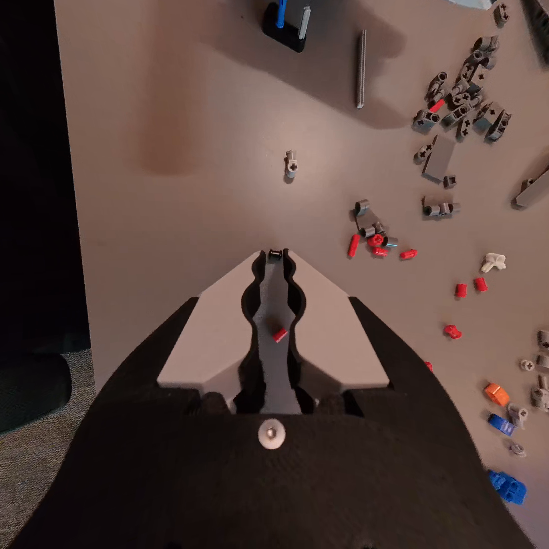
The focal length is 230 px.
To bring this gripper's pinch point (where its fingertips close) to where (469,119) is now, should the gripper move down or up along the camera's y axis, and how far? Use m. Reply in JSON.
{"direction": "up", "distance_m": 0.102}

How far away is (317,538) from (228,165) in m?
0.171

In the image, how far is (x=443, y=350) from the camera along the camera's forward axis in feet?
0.560

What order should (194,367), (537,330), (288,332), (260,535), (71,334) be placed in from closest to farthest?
(260,535)
(194,367)
(288,332)
(537,330)
(71,334)

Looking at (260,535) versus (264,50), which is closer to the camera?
(260,535)

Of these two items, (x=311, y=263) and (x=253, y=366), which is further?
(x=311, y=263)

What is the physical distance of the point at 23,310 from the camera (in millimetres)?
183

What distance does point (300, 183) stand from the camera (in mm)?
162

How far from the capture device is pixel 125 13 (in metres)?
0.150

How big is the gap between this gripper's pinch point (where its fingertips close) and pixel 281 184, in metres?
0.049

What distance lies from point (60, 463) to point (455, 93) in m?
1.344

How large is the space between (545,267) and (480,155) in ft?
0.339

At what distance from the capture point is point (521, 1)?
0.615ft

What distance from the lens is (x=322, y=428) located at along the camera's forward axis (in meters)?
0.050

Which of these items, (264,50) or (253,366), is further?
(264,50)

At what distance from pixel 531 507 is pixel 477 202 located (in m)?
0.235

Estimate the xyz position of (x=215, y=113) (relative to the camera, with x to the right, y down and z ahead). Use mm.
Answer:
(-40, -109, 156)

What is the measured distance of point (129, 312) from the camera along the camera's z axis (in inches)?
5.72

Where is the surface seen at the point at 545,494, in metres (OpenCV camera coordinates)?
(0.207, 0.168, 0.176)

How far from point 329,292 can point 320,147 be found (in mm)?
119

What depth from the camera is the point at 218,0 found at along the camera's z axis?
0.517 ft

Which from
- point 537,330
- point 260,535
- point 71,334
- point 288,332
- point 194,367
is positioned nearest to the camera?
point 260,535

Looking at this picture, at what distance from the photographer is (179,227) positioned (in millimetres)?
151

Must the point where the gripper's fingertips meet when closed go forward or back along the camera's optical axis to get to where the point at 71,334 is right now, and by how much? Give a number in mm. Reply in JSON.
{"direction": "forward", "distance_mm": 102}

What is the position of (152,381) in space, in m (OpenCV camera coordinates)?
(-0.033, 0.029, 0.063)

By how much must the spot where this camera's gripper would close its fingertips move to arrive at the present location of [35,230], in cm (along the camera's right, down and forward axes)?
(-17.4, -1.7, 1.5)

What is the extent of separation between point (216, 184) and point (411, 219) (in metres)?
0.143
